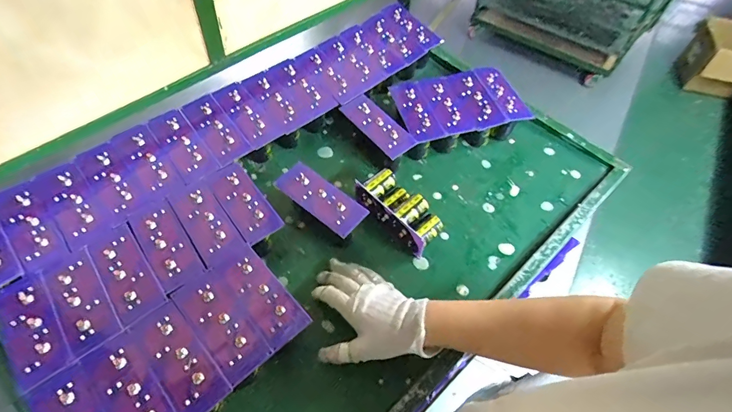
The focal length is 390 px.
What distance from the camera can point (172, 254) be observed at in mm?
502

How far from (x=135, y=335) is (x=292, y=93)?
0.43 metres

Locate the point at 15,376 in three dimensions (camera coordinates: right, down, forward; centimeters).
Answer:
(-36.9, 18.0, 41.3)

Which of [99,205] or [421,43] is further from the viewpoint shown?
[421,43]

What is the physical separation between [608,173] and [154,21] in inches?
27.98

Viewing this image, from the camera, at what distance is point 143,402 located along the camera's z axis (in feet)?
1.32

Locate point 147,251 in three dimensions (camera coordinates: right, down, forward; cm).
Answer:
(-28.0, 5.9, 50.3)

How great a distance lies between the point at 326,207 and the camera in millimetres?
549

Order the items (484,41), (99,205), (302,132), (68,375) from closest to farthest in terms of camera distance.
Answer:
(68,375)
(99,205)
(302,132)
(484,41)

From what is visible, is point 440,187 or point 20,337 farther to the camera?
point 440,187

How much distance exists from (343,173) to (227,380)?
354 mm

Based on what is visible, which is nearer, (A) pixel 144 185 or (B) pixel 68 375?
(B) pixel 68 375

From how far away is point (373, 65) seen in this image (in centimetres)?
72.8

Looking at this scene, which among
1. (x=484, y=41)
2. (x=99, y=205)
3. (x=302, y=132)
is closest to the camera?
(x=99, y=205)

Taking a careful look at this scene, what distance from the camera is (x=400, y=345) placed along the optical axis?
437 mm

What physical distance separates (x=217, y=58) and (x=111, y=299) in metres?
0.37

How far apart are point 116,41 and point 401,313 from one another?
478 mm

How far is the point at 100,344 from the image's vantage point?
1.431 ft

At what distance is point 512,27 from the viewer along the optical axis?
230.7 cm

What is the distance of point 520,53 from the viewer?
2.31 m

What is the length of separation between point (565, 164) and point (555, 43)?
197.9cm

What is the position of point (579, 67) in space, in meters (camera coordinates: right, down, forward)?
(1.257, -0.816, 2.300)

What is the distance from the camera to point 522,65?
95.82 inches
